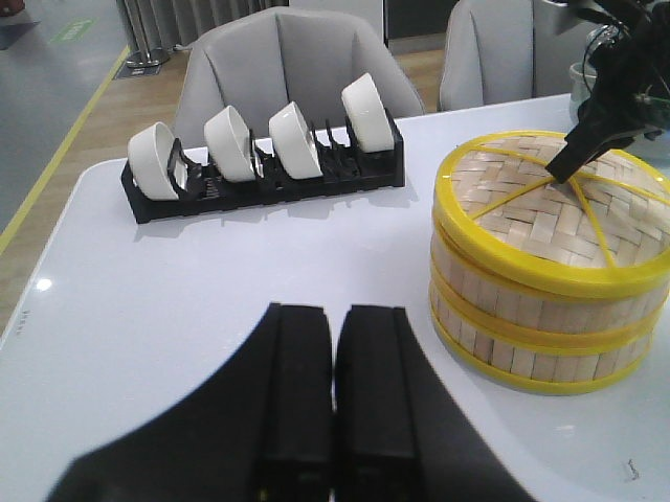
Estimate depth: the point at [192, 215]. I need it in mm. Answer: Approximately 758 mm
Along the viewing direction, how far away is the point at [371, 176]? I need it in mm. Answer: Approximately 762 mm
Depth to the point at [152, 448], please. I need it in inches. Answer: Approximately 2.8 in
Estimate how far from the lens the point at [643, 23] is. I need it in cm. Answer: Approximately 36.4 cm
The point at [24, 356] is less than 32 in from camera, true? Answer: Yes
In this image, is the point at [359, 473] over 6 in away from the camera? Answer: No
